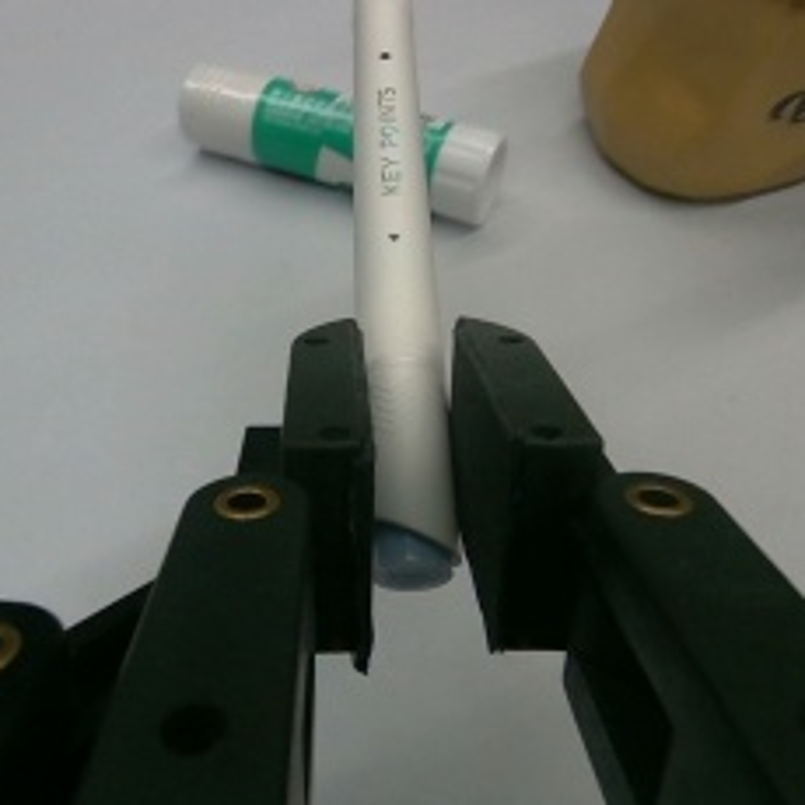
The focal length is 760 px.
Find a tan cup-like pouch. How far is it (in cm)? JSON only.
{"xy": [747, 89], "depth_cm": 19.1}
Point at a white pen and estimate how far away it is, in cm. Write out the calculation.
Position in the image: (393, 194)
Endpoints: (354, 298), (431, 293)
Size in the image = √((431 - 354)² + (298 - 293)²) = 77 px
Real size ≈ 1.1 cm
Distance = focal length × real size / size in the image = 760 × 1.1 / 77 = 10.9 cm
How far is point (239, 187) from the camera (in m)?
0.23
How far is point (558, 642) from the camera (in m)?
0.09
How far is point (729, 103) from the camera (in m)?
0.19
